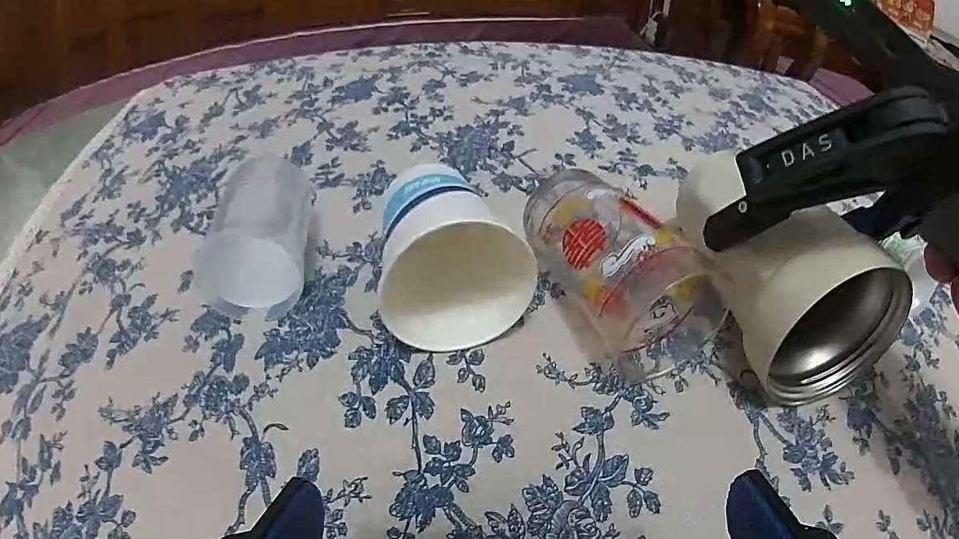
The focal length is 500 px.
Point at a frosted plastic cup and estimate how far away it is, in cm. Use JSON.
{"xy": [252, 247], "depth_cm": 22.9}
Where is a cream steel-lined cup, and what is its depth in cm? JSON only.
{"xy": [798, 280], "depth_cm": 19.1}
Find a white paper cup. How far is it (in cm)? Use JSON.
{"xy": [445, 271], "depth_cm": 21.7}
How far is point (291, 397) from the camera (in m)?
0.215
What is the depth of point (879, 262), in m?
0.176
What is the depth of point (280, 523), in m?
0.091
